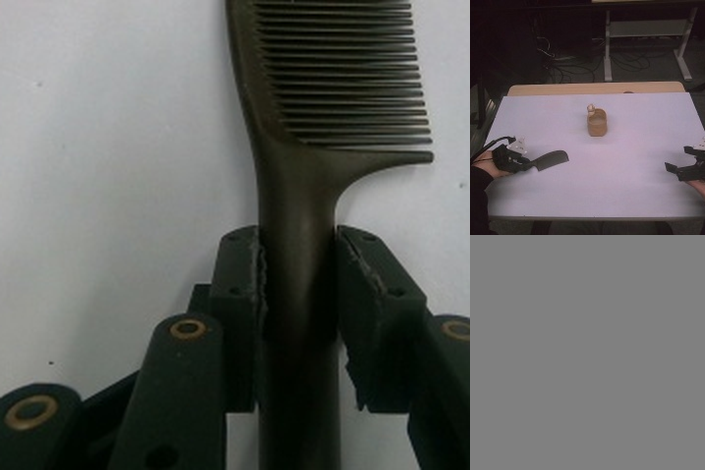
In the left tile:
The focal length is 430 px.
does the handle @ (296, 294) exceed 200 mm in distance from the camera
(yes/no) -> No.
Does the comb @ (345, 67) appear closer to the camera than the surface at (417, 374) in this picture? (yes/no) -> No.
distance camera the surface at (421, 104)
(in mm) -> 105 mm.
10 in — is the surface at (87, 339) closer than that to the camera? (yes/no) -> Yes.
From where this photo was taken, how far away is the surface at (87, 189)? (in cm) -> Roughly 12.7 cm from the viewpoint.
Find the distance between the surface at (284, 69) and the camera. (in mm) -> Maybe 98 mm.
